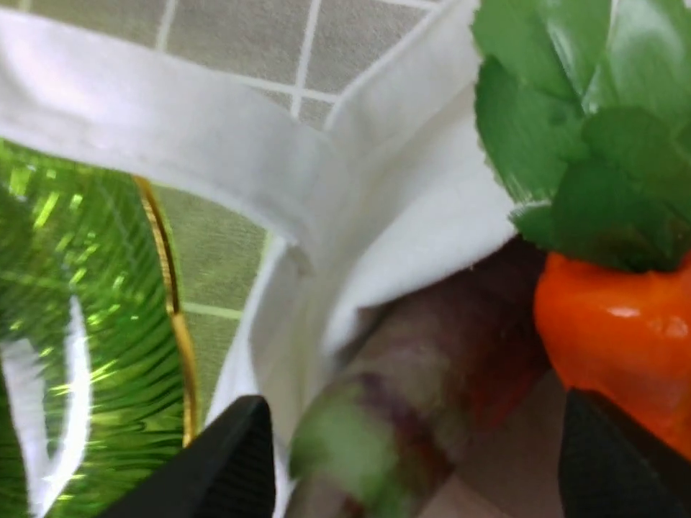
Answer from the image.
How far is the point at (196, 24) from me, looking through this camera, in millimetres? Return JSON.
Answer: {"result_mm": 243}
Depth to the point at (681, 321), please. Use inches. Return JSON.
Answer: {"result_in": 3.8}
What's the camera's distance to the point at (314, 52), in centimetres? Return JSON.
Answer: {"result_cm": 24.3}
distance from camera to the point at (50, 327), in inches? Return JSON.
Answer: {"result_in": 8.5}
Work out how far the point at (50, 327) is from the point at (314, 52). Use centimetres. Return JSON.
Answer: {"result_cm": 13.2}
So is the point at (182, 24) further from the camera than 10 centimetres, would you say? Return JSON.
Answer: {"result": true}
